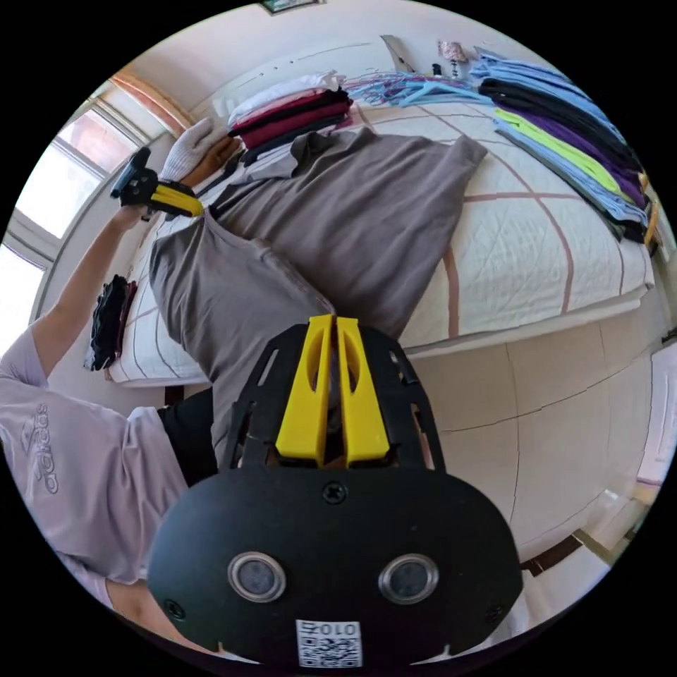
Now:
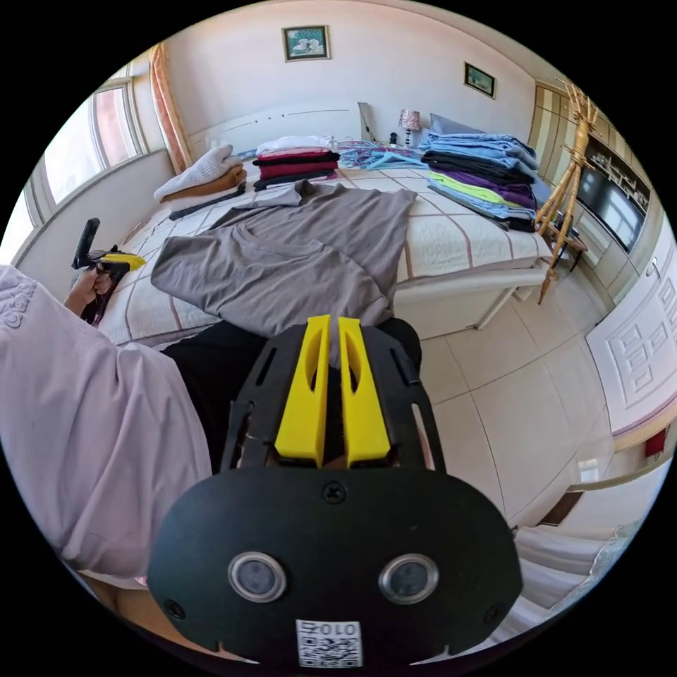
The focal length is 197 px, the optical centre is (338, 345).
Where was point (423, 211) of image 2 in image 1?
[495, 185]
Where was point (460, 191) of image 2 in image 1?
[550, 149]
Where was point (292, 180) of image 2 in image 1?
[289, 139]
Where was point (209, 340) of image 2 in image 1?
[192, 421]
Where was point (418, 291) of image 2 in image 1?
[467, 346]
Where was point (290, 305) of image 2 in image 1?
hidden
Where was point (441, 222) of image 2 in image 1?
[529, 216]
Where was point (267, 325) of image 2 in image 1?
hidden
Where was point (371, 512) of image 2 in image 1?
on the gripper
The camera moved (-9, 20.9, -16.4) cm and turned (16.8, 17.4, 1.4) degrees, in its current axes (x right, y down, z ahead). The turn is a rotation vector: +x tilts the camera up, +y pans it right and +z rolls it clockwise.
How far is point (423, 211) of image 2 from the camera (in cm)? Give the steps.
In image 1: (495, 185)
Lens distortion: too large to triangulate
Depth by eye ~ 44.3 cm
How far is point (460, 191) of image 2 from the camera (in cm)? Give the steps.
In image 1: (550, 149)
Lens distortion: too large to triangulate
Depth by eye ~ 46.9 cm
